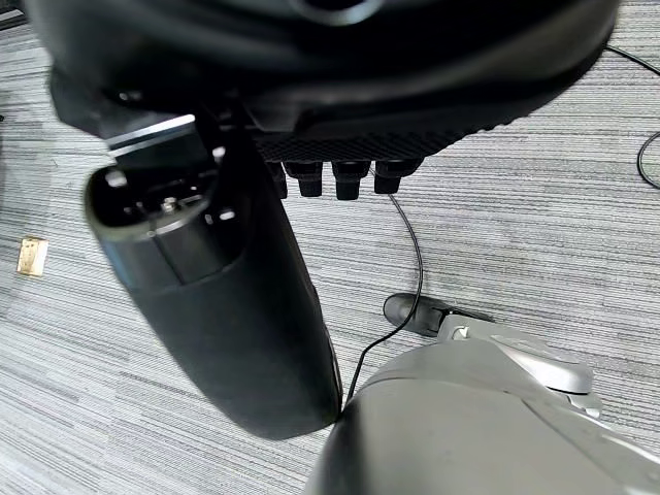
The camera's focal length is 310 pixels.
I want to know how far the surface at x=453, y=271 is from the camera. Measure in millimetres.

~585 millimetres

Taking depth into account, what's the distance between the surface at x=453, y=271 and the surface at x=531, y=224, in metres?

~0.158 metres

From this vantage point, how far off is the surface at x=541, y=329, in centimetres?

~54.6 centimetres

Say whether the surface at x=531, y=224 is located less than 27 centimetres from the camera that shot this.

no

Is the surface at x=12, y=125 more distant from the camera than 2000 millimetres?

no

